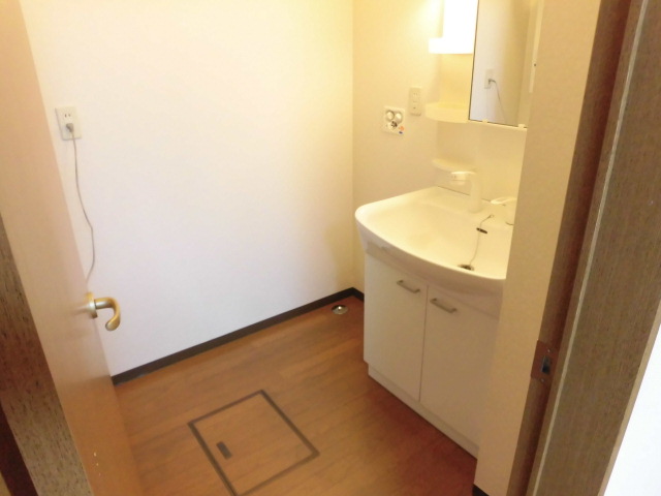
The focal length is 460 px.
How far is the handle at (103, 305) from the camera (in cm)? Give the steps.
Opposite edges: (108, 296), (108, 331)
Actual size ≈ 7.2 cm
Size in pixels = 331 - 296 = 35 px
Depth = focal length * actual size / size in pixels = 460 * 7.2 / 35 = 94.6 cm
